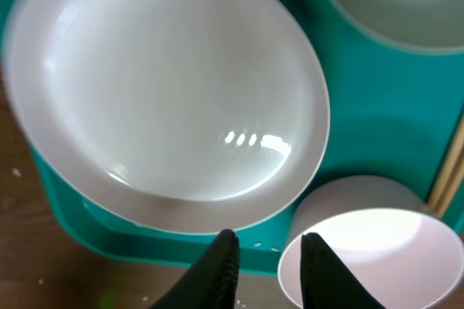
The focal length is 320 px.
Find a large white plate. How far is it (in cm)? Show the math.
Location: (165, 79)
Edges: (8, 93), (326, 93)
Apparent size = 326 - 8 = 318 px
True size ≈ 18.0 cm
Depth = focal length × true size / apparent size = 320 × 18.0 / 318 = 18.1 cm
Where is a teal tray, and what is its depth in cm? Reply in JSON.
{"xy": [398, 91], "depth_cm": 18.7}
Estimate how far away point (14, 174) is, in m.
0.239
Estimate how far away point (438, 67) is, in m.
0.178
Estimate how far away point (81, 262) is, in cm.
29.3
